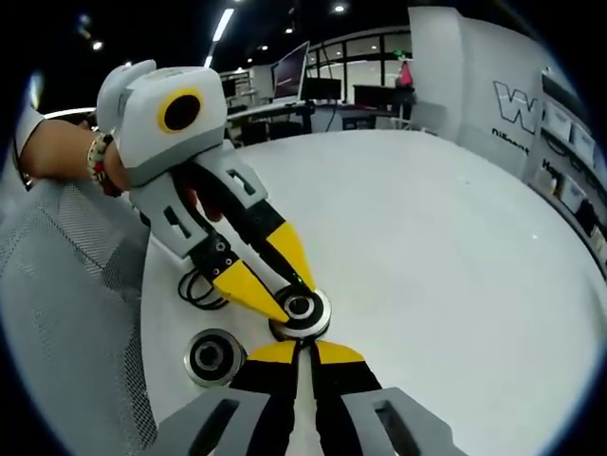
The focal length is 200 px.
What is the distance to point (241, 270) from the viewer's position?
4.13 inches

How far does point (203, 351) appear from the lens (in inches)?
3.91

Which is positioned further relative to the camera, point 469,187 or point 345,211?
point 469,187

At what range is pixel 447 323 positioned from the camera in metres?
0.124

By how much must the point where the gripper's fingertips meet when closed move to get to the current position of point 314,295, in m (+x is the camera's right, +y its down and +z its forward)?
(0.001, -0.024, 0.005)

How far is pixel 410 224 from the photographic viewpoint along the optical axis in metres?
0.219

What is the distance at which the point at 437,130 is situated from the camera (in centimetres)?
156.9

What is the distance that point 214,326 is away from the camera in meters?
0.133

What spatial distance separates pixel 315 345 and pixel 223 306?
87 mm

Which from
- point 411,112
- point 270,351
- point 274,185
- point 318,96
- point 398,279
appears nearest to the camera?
point 270,351

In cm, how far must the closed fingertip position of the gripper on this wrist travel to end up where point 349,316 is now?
3.2

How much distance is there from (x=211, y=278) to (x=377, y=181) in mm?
291

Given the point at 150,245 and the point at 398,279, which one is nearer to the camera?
the point at 398,279

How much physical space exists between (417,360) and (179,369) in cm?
17.1

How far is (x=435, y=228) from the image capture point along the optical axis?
0.698ft

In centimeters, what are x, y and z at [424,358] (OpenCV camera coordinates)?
(8.4, 8.4, 10.7)

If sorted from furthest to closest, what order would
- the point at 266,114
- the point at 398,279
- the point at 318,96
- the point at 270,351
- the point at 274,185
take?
the point at 318,96
the point at 266,114
the point at 274,185
the point at 398,279
the point at 270,351

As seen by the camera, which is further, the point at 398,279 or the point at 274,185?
the point at 274,185

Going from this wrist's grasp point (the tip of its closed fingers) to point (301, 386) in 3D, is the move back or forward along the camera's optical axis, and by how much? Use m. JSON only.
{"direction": "back", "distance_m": 0.024}

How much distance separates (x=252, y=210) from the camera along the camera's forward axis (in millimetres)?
123

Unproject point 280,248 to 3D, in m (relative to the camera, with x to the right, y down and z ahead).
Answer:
(-0.016, 0.005, 0.122)

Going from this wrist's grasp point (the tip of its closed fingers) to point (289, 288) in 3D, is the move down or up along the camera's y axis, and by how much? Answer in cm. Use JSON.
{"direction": "up", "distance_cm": 2.8}

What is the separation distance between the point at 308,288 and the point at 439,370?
0.116 m

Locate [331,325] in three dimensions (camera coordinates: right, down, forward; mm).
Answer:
(18, 61, 135)

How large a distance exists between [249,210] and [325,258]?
0.089m

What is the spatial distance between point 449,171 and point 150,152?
1.744 feet

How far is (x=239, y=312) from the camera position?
14.4 centimetres
